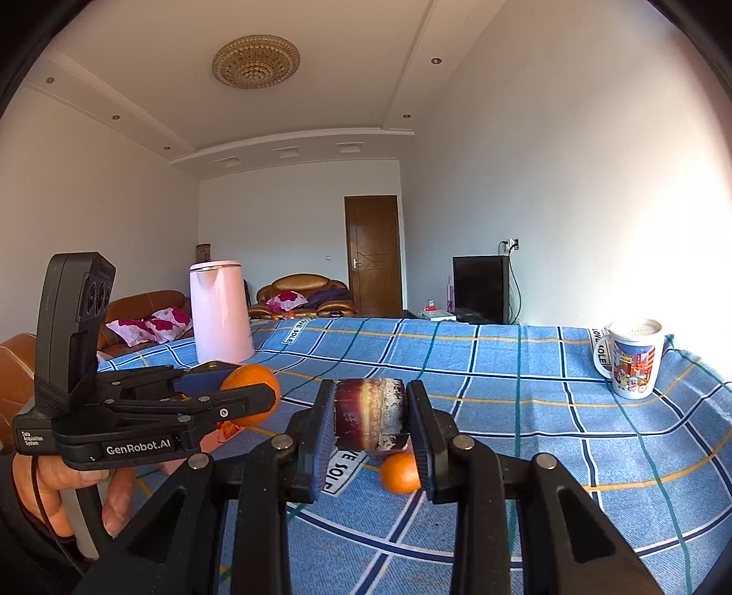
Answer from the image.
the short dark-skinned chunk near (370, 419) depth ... 0.4 ft
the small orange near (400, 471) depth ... 0.6 ft
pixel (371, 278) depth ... 15.2 ft
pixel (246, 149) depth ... 10.8 ft
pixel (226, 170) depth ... 12.6 ft
